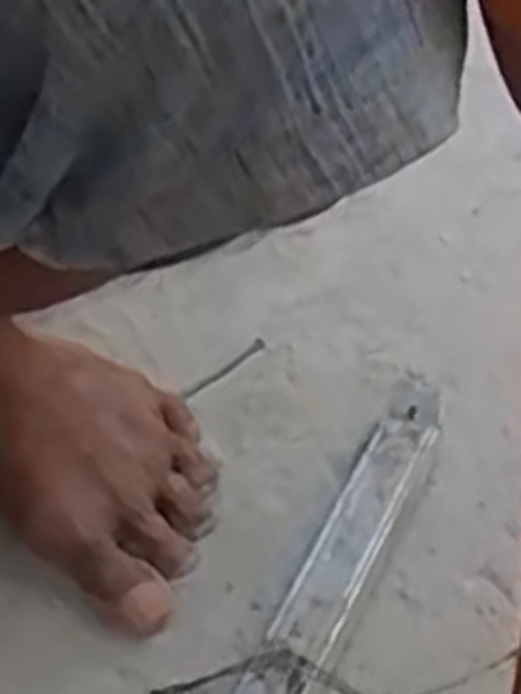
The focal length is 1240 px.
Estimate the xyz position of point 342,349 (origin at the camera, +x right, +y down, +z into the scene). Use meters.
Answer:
(0.040, 0.002, 0.612)

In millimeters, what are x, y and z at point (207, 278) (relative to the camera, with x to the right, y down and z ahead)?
(-28, -35, 646)

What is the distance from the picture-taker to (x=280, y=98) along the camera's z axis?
23.8 cm

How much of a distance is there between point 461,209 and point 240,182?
0.434 metres

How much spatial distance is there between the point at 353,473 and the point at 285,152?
0.326m

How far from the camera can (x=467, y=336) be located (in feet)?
2.034

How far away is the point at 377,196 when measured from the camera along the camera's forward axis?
0.671m

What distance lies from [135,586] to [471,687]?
0.472 ft

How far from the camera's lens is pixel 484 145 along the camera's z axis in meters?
0.688

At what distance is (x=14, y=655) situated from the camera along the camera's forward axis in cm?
51.0

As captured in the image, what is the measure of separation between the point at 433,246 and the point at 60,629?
11.20 inches

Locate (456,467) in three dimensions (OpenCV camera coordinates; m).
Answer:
(0.092, 0.057, 0.579)

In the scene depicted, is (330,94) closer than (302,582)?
Yes

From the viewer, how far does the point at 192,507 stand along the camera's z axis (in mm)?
549

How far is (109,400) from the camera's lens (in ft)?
1.861

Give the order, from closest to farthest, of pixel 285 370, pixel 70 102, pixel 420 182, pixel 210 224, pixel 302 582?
1. pixel 70 102
2. pixel 210 224
3. pixel 302 582
4. pixel 285 370
5. pixel 420 182

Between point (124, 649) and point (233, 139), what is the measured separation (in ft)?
1.037

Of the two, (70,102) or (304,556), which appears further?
(304,556)

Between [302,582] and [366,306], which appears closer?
[302,582]

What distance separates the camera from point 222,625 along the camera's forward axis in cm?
51.7

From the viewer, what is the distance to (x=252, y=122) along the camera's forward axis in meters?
0.240

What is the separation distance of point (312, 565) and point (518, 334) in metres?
0.174

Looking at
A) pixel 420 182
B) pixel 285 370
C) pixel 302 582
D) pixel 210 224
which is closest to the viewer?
pixel 210 224
